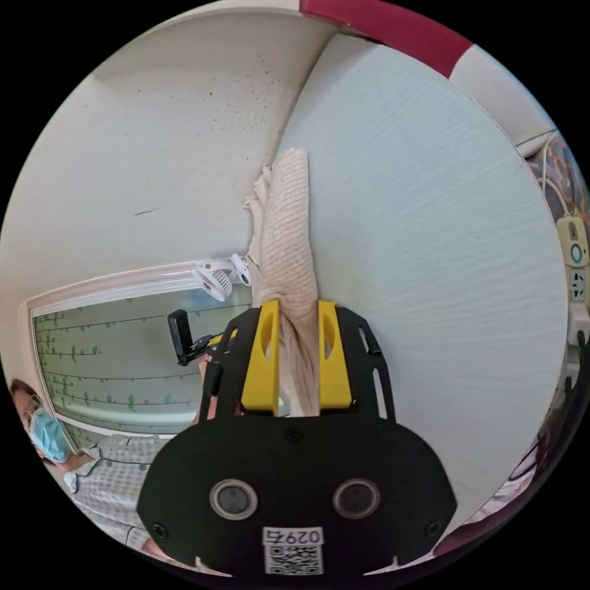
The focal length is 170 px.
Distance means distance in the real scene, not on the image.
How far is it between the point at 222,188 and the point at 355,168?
12.97 inches

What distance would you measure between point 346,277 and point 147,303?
958 millimetres

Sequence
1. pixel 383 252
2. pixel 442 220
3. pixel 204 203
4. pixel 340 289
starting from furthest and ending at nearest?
pixel 204 203
pixel 340 289
pixel 383 252
pixel 442 220

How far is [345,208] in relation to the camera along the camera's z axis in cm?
12.2

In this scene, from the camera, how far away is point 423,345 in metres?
0.08

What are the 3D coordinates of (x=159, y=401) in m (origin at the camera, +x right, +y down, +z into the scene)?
(-0.733, 0.544, 0.651)

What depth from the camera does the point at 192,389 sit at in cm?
72.5

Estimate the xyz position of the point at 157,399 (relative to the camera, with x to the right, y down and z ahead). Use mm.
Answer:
(-741, 530, 649)

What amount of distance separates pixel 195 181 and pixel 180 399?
964 mm

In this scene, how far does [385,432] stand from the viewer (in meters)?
0.04

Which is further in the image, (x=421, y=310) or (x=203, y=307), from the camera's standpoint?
(x=203, y=307)

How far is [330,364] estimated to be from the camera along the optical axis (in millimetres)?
74

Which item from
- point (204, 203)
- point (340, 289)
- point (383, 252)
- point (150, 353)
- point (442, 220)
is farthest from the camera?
point (150, 353)

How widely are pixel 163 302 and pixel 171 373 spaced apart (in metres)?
0.36

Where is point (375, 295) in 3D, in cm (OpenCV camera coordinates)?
(5.4, -0.3, 11.0)

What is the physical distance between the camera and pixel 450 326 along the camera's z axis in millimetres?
63

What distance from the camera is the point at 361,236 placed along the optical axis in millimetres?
113

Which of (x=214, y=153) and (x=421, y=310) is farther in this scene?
(x=214, y=153)

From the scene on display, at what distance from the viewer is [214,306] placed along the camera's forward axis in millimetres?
788

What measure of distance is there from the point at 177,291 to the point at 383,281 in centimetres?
90.3

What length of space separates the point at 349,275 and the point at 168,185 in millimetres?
387

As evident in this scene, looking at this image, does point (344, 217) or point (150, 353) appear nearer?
point (344, 217)

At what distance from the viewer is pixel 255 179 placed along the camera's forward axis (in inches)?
12.23
